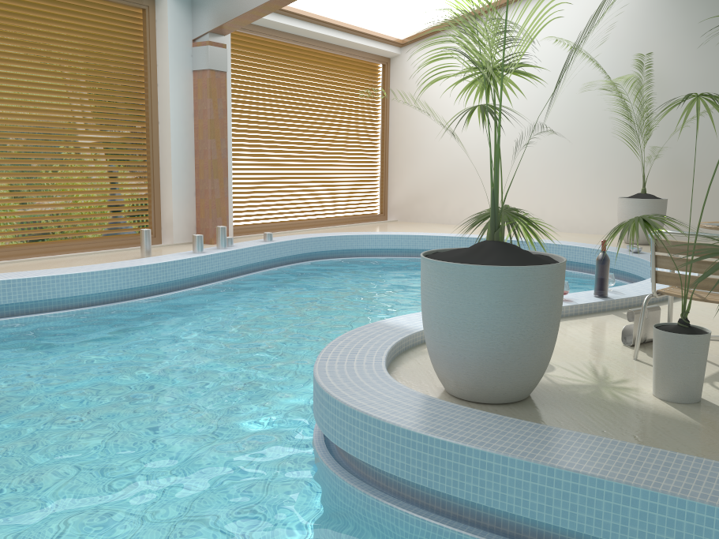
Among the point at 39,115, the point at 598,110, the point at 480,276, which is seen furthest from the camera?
the point at 598,110

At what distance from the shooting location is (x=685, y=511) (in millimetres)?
2090

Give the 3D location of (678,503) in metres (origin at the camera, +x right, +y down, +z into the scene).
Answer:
(0.96, 0.70, 2.10)

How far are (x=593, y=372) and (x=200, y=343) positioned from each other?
9.24 feet

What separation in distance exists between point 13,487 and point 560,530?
7.01 ft

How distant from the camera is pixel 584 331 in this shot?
454 cm

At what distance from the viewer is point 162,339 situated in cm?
522

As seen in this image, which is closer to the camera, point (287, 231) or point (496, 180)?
point (496, 180)

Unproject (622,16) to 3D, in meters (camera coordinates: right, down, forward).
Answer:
(3.98, -3.84, 10.52)

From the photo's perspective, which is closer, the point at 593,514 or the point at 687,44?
the point at 593,514

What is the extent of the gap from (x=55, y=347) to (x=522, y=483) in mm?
3753

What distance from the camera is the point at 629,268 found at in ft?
26.0

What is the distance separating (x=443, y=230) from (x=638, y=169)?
3121mm

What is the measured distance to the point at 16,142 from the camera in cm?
761

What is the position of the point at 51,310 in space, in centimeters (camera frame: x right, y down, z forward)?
(-268, 36, 615)

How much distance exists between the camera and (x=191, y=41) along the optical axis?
8.82m

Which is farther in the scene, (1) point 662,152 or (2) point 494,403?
(1) point 662,152

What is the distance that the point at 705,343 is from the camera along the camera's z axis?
311 centimetres

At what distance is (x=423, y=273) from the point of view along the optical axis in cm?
316

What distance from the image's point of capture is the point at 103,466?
3051 mm

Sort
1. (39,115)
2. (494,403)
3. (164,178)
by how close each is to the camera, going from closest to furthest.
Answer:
(494,403) < (39,115) < (164,178)

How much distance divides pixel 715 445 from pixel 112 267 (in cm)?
528

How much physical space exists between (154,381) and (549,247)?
20.3ft
